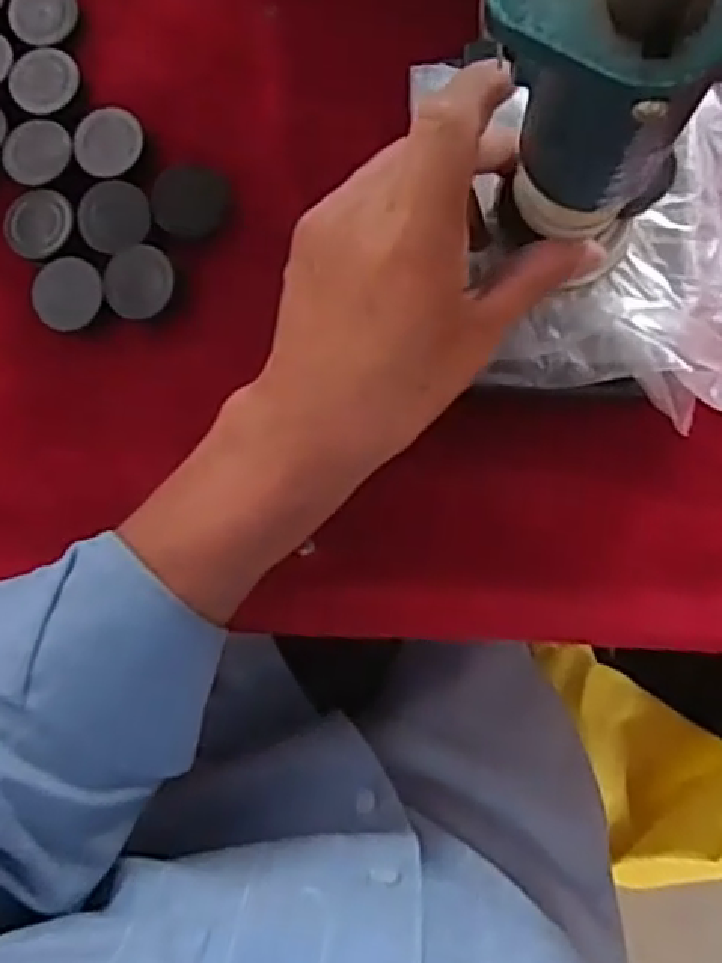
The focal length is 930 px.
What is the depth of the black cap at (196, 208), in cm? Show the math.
Edges: (149, 203), (233, 203)
Real size ≈ 3.7 cm
Size in the image = 233 - 149 = 84 px
Distance = focal length * real size / size in the image = 930 * 3.7 / 84 = 41.0 cm
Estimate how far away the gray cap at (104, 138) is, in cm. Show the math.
Edges: (108, 106), (108, 179)
Real size ≈ 3.3 cm
Size in the image = 179 - 106 = 73 px
Distance = focal length * real size / size in the image = 930 * 3.3 / 73 = 42.0 cm
